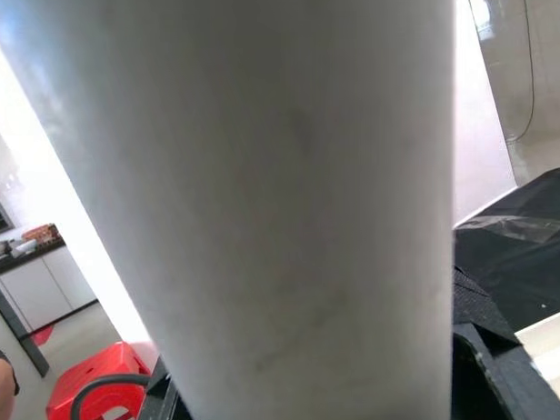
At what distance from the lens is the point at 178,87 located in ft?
0.14

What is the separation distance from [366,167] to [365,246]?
0.039 ft

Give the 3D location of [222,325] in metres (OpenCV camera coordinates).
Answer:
(-0.009, 0.018, 0.058)

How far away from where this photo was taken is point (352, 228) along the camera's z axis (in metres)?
0.05

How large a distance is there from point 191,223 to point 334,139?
22mm

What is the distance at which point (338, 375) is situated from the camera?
6.2 cm

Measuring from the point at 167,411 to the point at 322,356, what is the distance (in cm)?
2.9

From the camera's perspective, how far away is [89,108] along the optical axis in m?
0.05

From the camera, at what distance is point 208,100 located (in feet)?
0.14

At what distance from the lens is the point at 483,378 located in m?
0.06

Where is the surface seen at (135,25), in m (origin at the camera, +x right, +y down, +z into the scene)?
(-0.016, -0.021, 0.041)

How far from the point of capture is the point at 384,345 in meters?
0.06

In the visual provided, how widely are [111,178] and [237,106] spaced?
0.02m

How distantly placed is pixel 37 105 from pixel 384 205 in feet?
0.17

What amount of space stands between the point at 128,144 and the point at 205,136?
1.1 centimetres

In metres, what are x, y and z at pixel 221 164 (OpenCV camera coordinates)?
(-0.007, -0.006, 0.047)

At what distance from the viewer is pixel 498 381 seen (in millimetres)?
59

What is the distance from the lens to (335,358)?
2.39 inches
